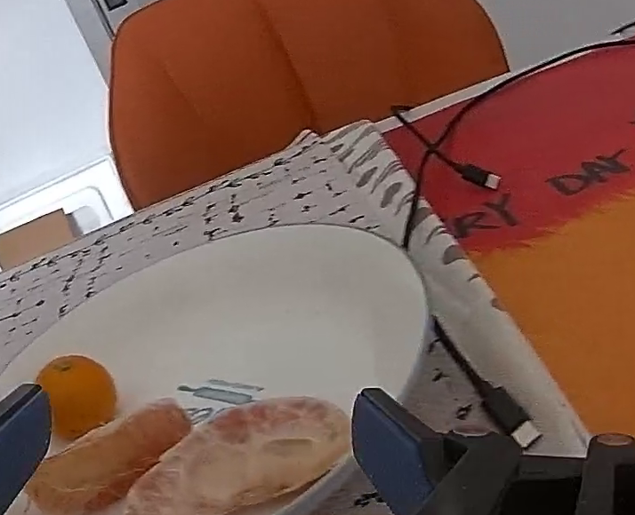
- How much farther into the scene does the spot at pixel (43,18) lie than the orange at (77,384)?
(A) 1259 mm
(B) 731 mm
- A
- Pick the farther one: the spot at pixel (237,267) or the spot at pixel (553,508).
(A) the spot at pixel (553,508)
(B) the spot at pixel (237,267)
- B
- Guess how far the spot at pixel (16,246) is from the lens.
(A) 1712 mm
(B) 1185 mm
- A
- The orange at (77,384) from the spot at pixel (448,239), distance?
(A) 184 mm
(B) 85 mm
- A
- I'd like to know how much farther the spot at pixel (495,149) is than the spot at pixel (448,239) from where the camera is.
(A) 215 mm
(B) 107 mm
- B
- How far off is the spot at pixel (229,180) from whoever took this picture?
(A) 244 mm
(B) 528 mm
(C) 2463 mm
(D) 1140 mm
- B
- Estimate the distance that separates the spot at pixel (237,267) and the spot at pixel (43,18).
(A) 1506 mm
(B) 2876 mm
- A
